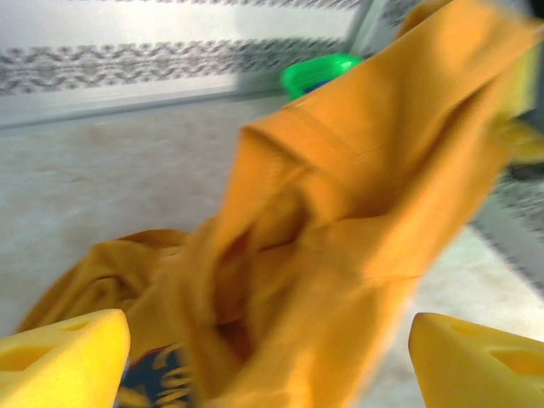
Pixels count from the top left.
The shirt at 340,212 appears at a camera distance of 6.3 inches.
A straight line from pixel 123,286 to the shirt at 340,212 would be 12.2 inches long.
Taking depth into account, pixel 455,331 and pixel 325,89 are 4.4 inches apart.
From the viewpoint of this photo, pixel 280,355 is 7.1 inches away.
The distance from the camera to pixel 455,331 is 3.1 inches.
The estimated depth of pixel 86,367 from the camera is 3.0 inches.
